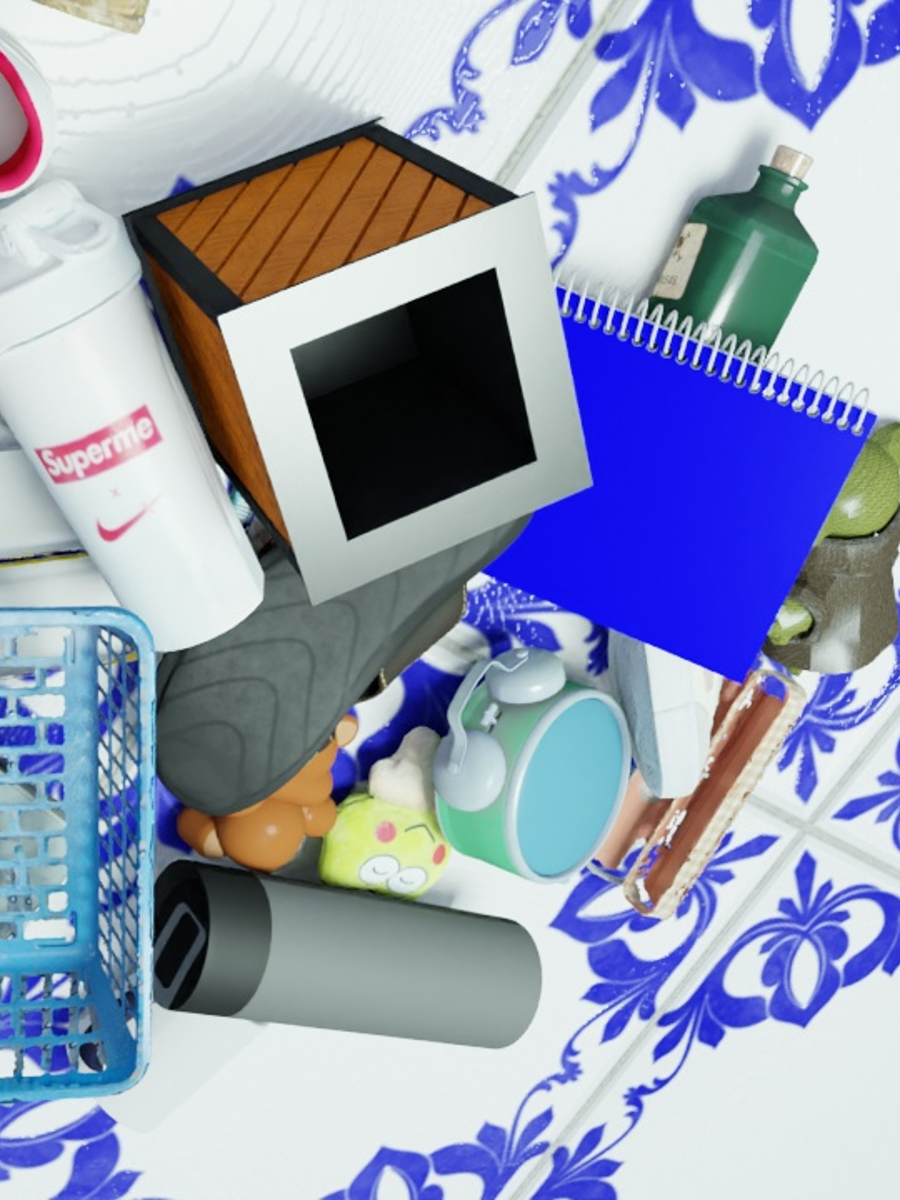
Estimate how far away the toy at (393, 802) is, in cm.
94.0
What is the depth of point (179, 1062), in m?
0.876
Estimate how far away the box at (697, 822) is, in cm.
99.3
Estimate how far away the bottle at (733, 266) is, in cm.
83.3
